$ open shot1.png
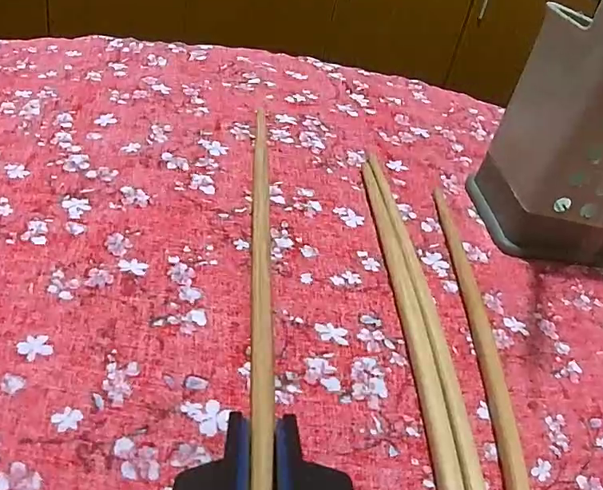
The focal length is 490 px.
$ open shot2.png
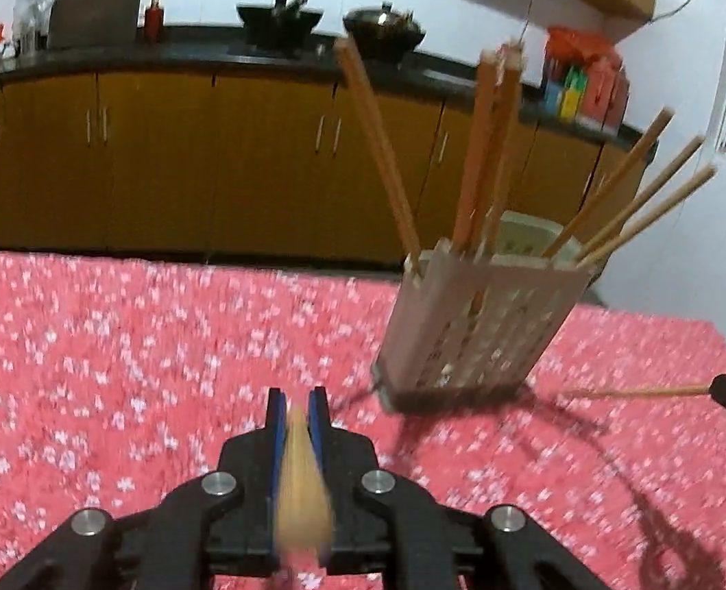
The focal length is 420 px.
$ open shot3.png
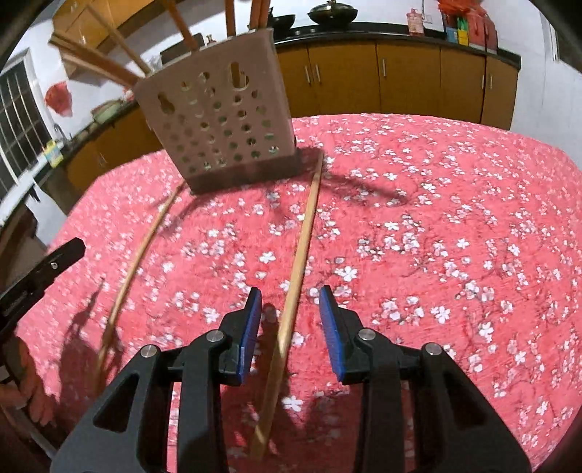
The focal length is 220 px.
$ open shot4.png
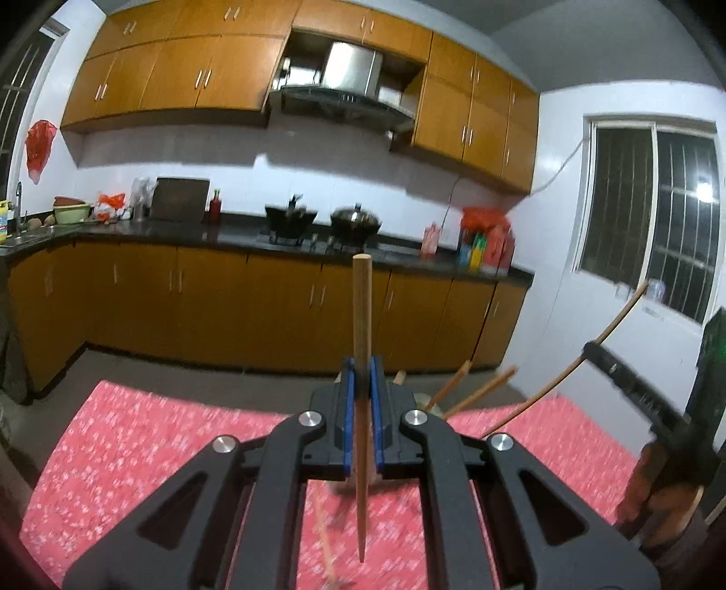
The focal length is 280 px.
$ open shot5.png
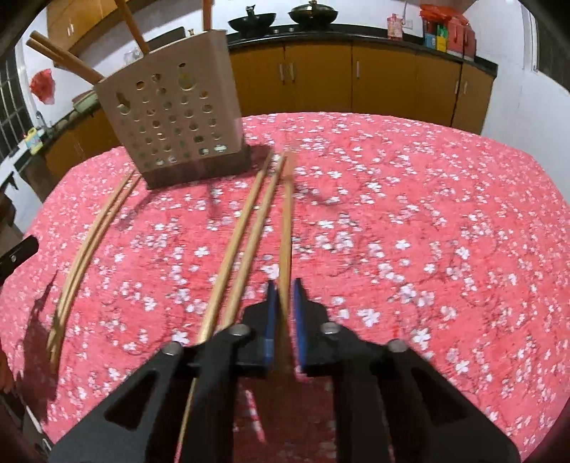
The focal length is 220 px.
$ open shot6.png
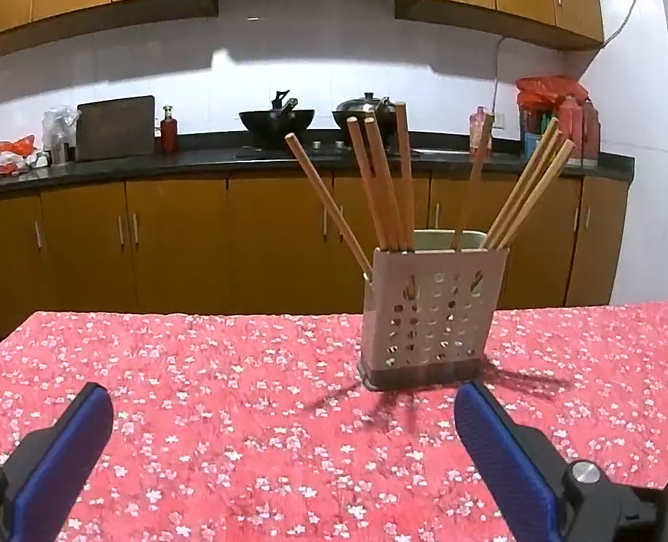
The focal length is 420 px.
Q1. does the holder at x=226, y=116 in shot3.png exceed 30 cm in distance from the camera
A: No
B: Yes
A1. A

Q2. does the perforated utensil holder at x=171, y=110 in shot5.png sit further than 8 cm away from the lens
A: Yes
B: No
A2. A

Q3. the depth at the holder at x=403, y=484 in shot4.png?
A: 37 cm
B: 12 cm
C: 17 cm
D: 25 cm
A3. A

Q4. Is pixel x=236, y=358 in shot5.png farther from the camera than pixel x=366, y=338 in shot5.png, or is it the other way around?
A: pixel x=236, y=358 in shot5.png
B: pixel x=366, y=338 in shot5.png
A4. B

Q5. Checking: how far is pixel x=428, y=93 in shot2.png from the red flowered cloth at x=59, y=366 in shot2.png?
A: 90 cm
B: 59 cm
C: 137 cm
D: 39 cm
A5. C

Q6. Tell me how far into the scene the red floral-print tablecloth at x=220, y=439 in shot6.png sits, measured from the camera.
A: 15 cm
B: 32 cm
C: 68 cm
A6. B

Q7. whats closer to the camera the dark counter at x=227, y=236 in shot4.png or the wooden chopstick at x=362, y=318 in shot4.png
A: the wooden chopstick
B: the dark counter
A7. A

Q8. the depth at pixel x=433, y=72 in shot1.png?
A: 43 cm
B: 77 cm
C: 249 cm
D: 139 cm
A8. D

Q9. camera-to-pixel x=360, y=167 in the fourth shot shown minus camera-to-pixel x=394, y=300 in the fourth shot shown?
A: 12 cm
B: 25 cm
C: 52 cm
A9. B

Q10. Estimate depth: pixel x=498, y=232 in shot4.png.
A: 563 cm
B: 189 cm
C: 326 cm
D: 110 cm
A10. B

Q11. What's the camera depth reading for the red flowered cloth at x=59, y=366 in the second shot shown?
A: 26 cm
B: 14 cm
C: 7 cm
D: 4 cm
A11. A

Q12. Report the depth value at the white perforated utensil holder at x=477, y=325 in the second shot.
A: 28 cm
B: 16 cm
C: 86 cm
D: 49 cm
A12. A

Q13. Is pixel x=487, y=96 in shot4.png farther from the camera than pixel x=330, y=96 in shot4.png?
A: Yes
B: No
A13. A

